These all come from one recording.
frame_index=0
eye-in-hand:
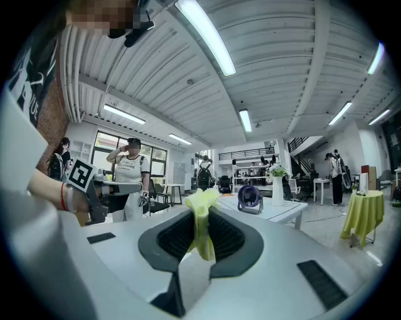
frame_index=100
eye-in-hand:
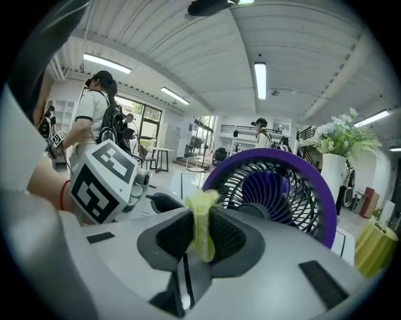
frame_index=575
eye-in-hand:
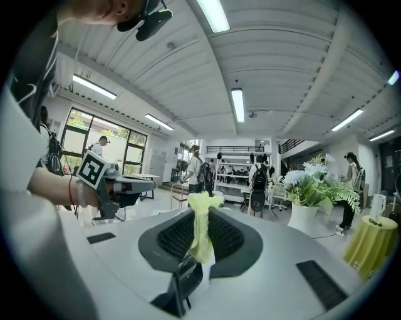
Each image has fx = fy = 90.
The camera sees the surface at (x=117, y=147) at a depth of 315 cm.
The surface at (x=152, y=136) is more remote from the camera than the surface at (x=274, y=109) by 224 cm.
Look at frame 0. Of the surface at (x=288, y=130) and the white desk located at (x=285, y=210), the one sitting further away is the surface at (x=288, y=130).
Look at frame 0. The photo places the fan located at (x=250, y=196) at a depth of 57 cm.
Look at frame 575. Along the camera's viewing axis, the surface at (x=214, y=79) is 155 cm out.
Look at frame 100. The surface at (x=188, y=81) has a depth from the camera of 229 cm.
